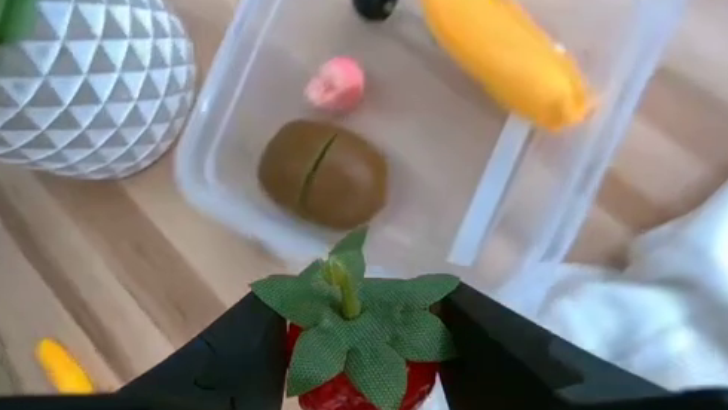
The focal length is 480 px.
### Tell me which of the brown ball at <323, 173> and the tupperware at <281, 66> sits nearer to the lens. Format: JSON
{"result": "brown ball"}

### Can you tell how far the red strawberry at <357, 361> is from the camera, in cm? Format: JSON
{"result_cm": 8.5}

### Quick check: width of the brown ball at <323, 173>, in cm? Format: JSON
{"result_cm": 6.3}

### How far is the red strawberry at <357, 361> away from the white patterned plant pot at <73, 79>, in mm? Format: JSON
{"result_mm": 194}

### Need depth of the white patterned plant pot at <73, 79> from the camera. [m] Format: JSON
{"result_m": 0.214}

